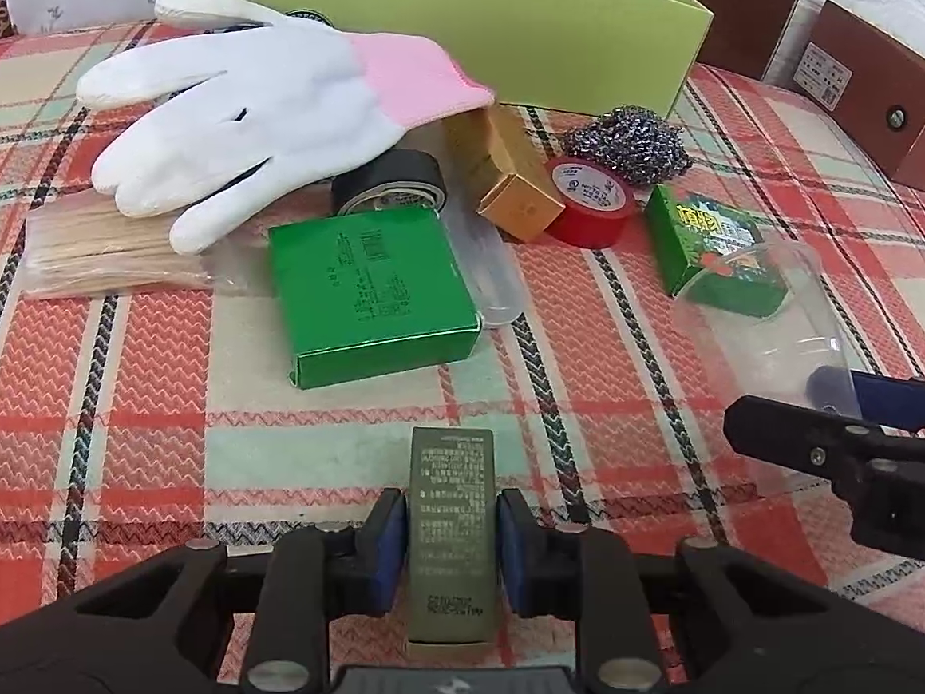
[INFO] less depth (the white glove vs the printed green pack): The white glove
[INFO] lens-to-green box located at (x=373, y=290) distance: 0.20 m
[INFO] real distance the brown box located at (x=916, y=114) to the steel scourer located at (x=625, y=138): 0.36 m
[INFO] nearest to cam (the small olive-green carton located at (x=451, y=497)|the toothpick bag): The small olive-green carton
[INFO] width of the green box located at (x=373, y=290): 0.06 m
